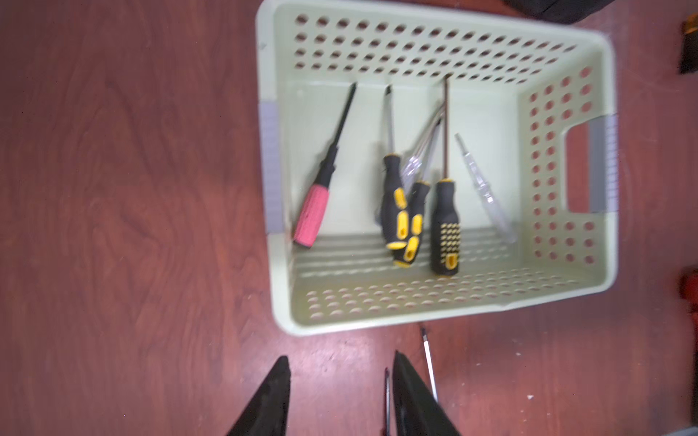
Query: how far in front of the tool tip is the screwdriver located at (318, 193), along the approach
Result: approximately 15.2 centimeters
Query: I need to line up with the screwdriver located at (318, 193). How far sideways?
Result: left by 2.4 centimeters
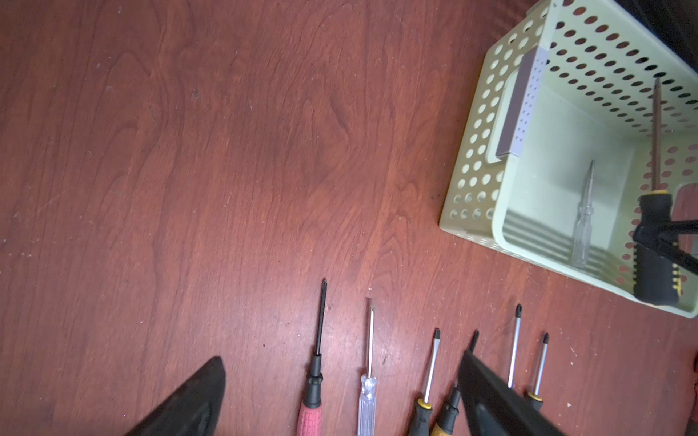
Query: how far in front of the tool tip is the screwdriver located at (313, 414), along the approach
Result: approximately 6.3 centimeters
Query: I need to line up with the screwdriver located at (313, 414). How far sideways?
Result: left by 2.8 centimeters
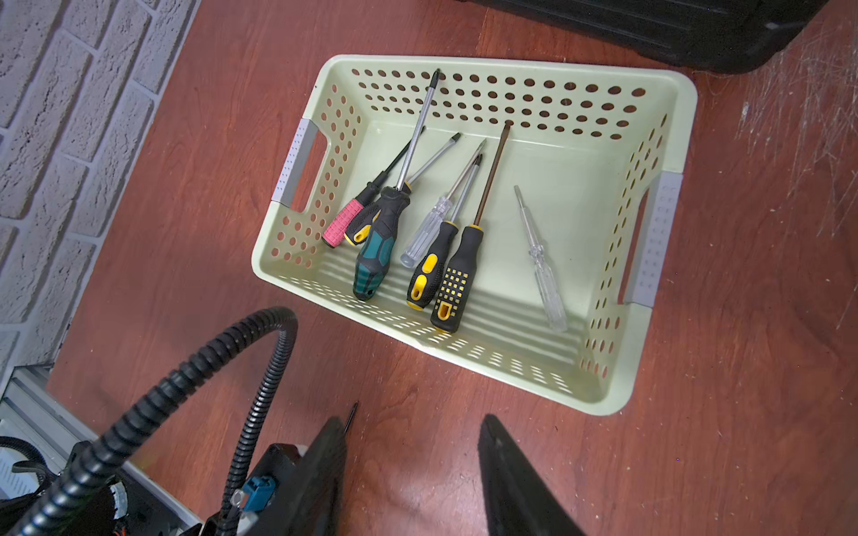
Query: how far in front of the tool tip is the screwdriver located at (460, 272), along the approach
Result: approximately 17.2 centimeters
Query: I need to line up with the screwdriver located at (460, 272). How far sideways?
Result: right by 3.6 centimeters
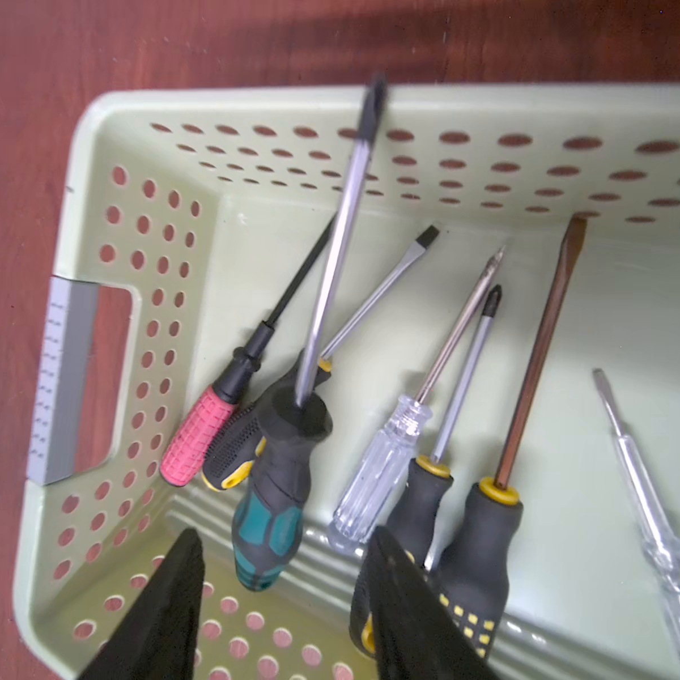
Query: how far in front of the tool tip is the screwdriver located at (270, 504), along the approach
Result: approximately 5.3 centimeters
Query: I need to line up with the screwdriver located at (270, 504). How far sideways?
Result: left by 1.0 centimeters
